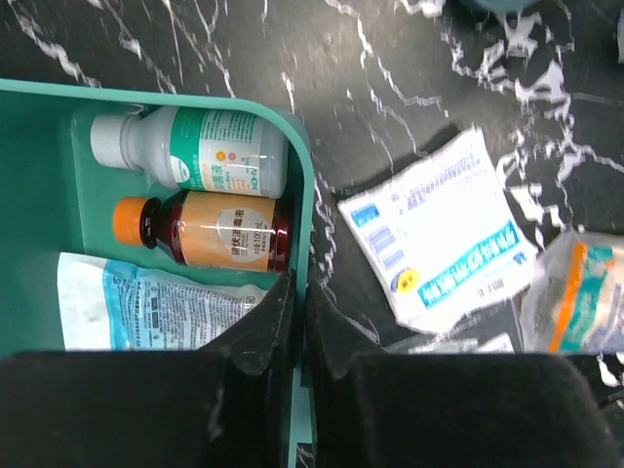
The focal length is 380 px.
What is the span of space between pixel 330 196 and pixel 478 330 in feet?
0.468

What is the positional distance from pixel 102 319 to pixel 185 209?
0.323ft

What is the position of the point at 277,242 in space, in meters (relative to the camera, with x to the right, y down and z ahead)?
(-0.014, 0.003, 0.199)

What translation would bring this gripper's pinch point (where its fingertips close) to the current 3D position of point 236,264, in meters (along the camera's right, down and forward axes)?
(-0.035, -0.004, 0.058)

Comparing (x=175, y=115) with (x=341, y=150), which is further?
(x=341, y=150)

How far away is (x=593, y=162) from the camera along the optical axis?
0.233 m

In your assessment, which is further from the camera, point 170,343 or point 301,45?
point 170,343

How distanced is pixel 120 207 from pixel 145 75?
78 mm

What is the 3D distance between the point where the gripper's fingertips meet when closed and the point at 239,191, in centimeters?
7.0

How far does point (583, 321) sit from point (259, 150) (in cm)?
23.2

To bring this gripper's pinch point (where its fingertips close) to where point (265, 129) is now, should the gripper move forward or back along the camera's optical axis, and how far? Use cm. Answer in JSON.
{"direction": "forward", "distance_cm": 3.3}

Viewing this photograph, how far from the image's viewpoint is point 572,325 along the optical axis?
24.7 cm

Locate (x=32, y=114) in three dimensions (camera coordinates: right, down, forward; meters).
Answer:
(-0.135, -0.061, 0.187)

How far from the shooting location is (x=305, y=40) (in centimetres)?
21.3

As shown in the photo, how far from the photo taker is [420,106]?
0.734 ft

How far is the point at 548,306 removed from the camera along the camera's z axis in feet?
0.798

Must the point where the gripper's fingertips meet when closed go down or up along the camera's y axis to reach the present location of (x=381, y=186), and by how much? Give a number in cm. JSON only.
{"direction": "up", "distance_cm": 4.8}

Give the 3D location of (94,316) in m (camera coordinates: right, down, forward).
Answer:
(-0.132, 0.050, 0.238)

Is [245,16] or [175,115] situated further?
[245,16]

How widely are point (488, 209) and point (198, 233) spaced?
0.551ft

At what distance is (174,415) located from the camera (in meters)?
0.034

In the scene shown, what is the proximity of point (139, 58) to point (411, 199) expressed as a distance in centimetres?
17.7

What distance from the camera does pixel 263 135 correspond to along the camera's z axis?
0.182 meters

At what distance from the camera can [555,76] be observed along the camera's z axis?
0.217m

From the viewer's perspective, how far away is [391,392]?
0.109 feet
